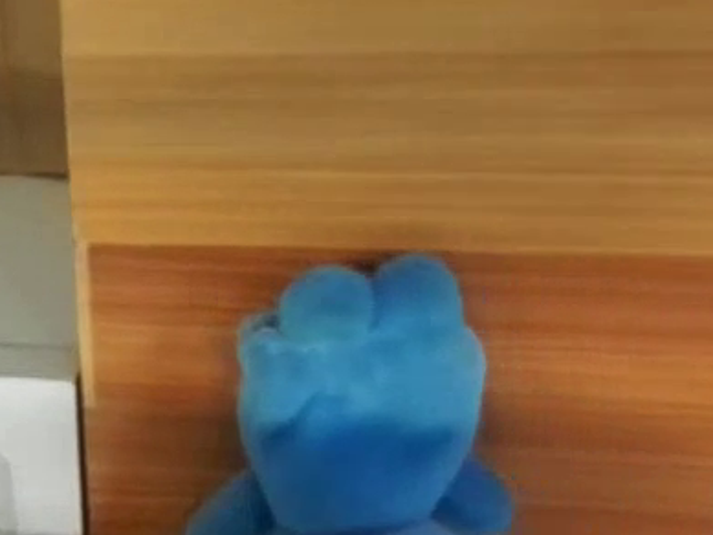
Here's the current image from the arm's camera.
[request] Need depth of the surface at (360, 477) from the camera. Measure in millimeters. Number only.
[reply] 218
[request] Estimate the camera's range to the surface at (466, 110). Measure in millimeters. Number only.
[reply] 207
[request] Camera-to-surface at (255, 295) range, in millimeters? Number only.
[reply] 221
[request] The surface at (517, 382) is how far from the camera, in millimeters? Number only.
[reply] 225
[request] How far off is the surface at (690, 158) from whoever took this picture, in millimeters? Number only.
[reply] 210
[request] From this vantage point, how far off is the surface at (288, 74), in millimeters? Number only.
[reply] 206
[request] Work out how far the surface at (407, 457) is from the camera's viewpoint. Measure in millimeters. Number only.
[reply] 218
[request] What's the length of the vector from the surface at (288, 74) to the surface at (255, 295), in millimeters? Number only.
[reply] 37
